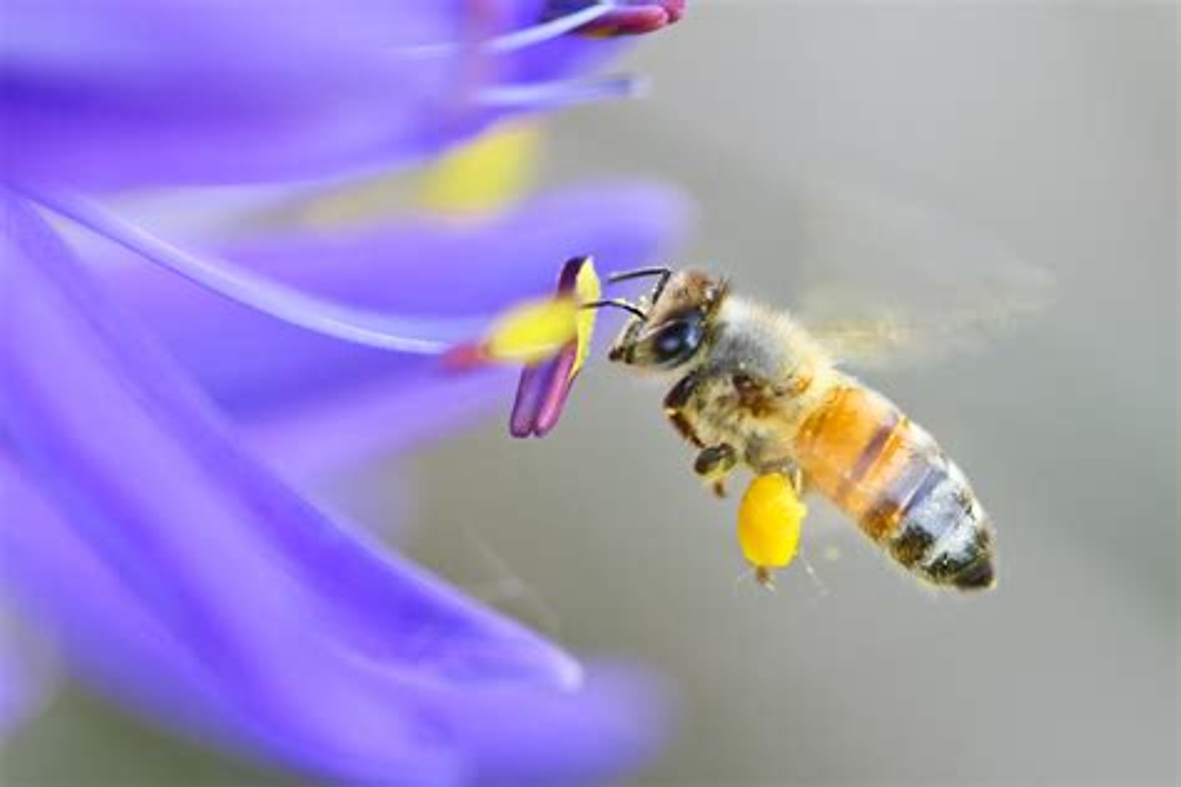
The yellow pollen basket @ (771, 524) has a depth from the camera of 9.9 centimeters.
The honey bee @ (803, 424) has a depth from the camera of 10.4 centimeters.
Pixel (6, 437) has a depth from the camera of 9.4 centimeters.
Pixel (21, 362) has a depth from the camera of 9.2 centimeters.
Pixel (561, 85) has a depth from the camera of 9.9 centimeters.
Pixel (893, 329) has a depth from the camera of 10.7 centimeters.
